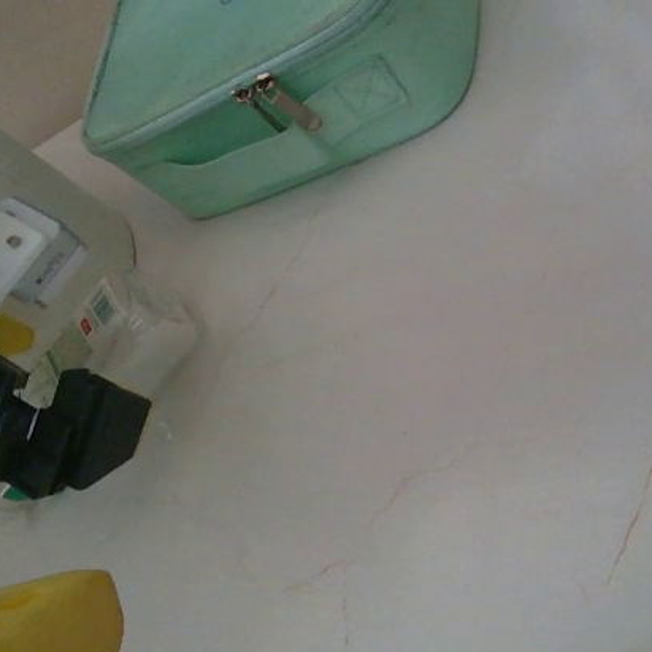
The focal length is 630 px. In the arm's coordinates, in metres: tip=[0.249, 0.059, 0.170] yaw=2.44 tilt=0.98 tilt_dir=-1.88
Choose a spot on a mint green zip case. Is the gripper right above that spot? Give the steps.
Mint green zip case: pixel (226, 102)
Going straight down, the gripper lands at: (647, 631)
Offset right in the image ≈ -0.172 m
Offset up in the image ≈ 0.268 m
Image right, in the arm's axes = (cos(yaw), sin(yaw)) = (cos(2.44), sin(2.44)) = (-0.764, 0.645)
Image up, in the arm's axes = (-sin(yaw), cos(yaw)) = (-0.645, -0.764)
Move = offset right · image right + offset up · image up = -0.172 · (-0.764, 0.645) + 0.268 · (-0.645, -0.764) = (-0.041, -0.316) m
New position = tip + move = (0.249, 0.059) + (-0.041, -0.316) = (0.208, -0.257) m
Length of the move = √((-0.041)² + (-0.316)²) = 0.319 m
Lined up (within 0.02 m)? 0.319 ≥ 0.02, so no
